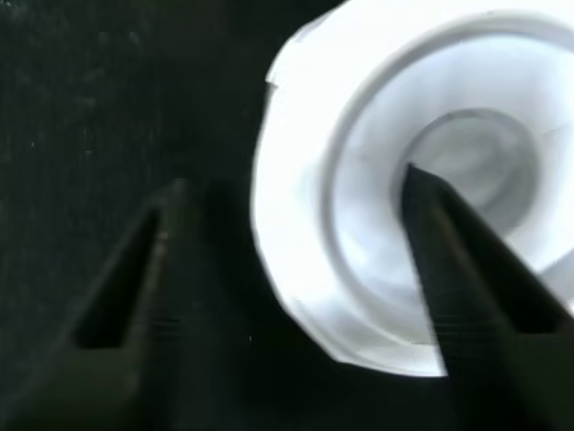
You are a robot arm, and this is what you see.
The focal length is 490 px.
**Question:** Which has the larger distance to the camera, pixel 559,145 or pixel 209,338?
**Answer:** pixel 209,338

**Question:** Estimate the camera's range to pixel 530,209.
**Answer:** 12.8 cm

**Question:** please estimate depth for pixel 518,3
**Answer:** 10.7 cm

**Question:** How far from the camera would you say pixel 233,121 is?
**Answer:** 13.3 cm

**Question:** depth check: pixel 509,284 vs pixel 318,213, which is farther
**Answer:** pixel 318,213

